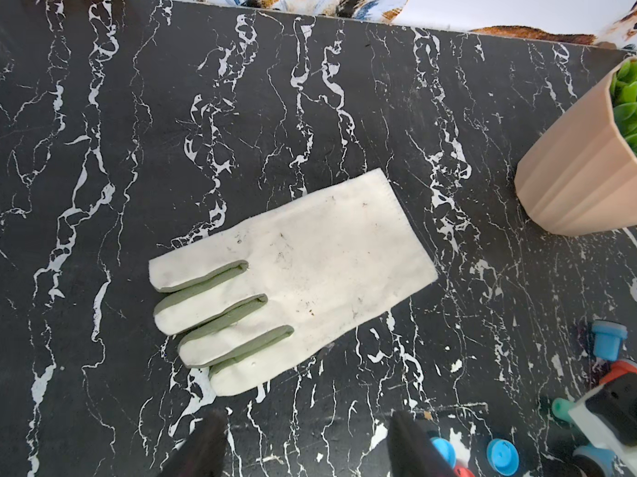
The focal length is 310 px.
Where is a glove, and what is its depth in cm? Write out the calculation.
Pixel: (284, 280)
Endpoints: (190, 329), (407, 221)
Apparent size = √((407 − 190)² + (329 − 221)²) = 242 px
True size ≈ 23.4 cm
Depth = focal length × true size ÷ apparent size = 310 × 23.4 ÷ 242 = 30.0 cm
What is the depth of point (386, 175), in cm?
34.8
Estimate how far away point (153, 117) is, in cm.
32.5
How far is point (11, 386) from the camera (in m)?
0.243
